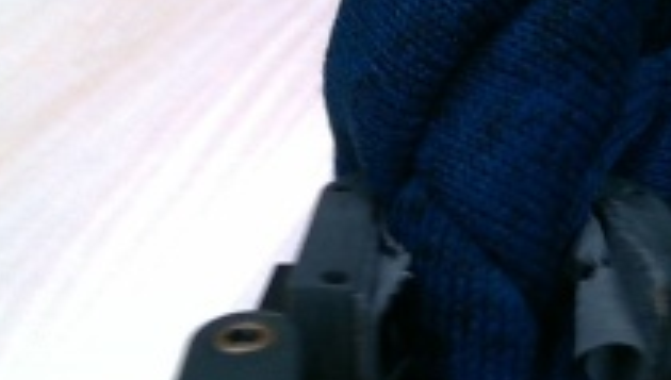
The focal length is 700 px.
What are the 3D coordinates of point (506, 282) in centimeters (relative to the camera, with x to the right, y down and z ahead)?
(2.2, 1.2, 8.8)

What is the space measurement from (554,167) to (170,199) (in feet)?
0.668

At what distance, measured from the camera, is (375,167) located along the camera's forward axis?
98 millimetres

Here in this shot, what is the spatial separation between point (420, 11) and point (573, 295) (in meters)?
0.042

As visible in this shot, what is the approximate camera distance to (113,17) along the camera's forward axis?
1.120 feet

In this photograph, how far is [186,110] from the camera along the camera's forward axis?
0.982 feet

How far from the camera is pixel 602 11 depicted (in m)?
0.092

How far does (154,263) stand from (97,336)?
0.031 m

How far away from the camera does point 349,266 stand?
0.080m

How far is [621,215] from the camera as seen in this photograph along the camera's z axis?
0.088 meters

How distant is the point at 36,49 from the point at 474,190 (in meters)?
0.293

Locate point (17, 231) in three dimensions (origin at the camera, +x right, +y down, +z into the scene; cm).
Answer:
(-11.5, 1.5, 26.9)

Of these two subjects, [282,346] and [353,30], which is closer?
[282,346]

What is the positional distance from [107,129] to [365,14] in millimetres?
224

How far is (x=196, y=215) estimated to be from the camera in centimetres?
26.5

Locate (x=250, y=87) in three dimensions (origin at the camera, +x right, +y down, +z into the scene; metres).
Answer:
(-0.035, -0.044, 0.304)

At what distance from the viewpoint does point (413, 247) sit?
0.300ft

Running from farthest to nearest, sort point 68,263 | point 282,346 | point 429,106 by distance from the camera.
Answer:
point 68,263 > point 429,106 > point 282,346

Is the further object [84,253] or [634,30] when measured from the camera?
[84,253]

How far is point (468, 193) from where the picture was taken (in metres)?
0.090

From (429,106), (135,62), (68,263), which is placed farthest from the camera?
(135,62)

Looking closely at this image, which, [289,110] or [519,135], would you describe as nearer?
[519,135]

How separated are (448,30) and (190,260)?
0.183m
